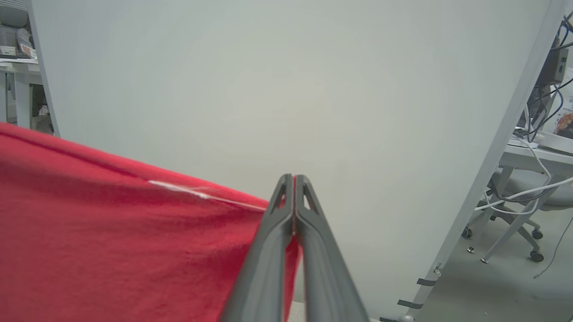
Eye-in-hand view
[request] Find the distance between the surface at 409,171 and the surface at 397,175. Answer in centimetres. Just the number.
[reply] 2.5
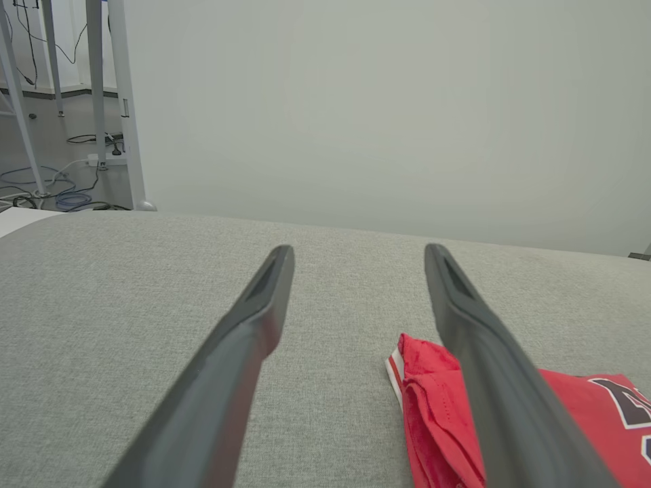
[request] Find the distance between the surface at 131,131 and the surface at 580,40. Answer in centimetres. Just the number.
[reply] 85.2
